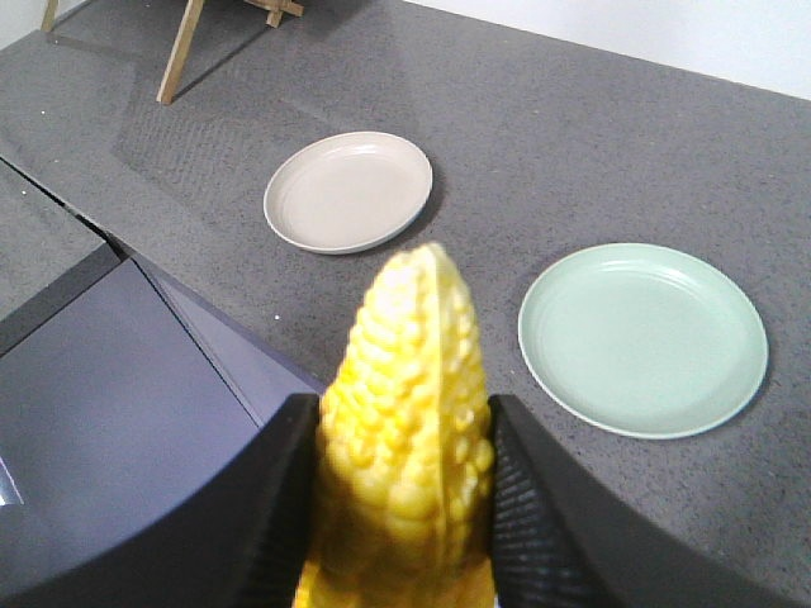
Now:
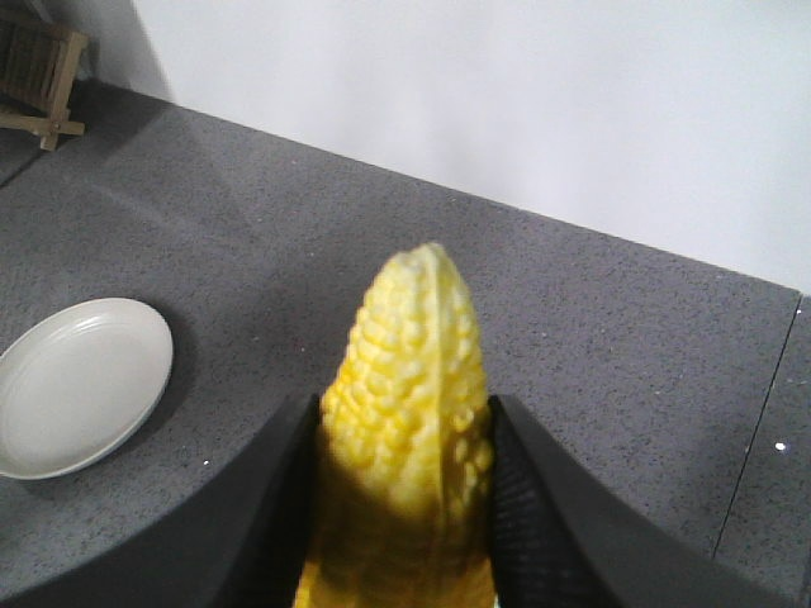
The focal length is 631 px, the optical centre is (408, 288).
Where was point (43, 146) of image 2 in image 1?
[269, 21]
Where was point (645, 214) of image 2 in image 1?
out of view
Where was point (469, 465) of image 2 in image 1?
moved
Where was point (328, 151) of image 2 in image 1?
[537, 35]
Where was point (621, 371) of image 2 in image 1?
out of view
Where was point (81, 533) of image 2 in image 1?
hidden
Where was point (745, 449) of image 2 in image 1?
out of view
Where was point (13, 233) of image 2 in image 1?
[253, 90]
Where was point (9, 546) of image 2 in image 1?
[300, 307]
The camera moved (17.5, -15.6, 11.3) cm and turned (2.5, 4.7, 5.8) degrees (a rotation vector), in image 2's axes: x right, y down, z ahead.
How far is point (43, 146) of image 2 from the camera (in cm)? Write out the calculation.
In image 1: (269, 21)
Lens distortion: small
Without the rotation = (269, 21) rotated by (-2.5, -4.7, -5.8) degrees = (191, 65)
Disparity in x = 191 - 43 = 148 px
Pixels from centre = 191 - 408 = -217 px
Depth = (focal length * move right - pixels from centre * move ahead) / disparity = (631 * 17.5 - (-217) * 11.3) / 148 = (11042.5 - (-2452.1)) / 148 = 13494.6 / 148 = 91.2 cm
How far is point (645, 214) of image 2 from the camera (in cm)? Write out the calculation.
In image 1: out of view, so can't triangulate
Depth ≈ 59.7 cm
